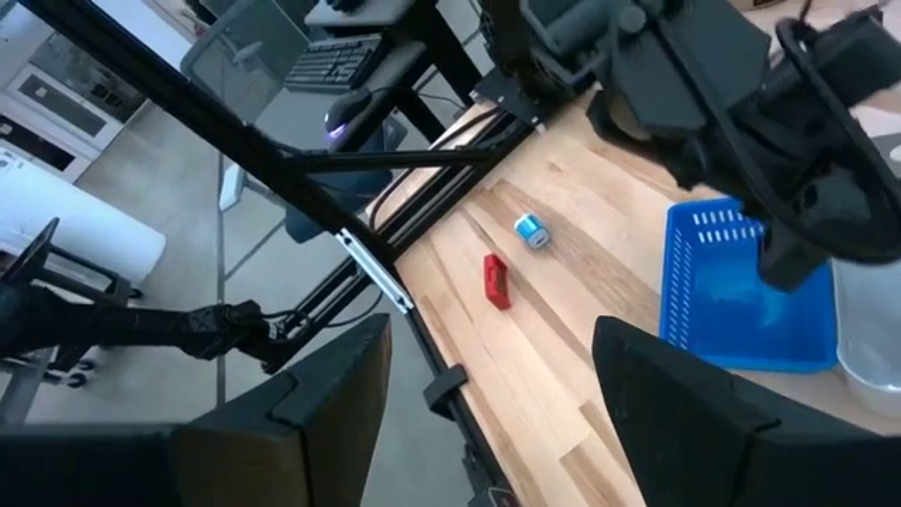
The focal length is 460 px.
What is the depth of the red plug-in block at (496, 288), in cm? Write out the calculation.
Real size ≈ 6.9 cm
Opposite edges: (492, 253), (499, 308)
Size in pixels = sqrt((499 - 492)^2 + (308 - 253)^2) = 55 px
Depth = focal length * real size / size in pixels = 460 * 6.9 / 55 = 57.7 cm
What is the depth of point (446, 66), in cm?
103.7
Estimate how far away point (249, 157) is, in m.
0.561
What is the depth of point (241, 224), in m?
3.512
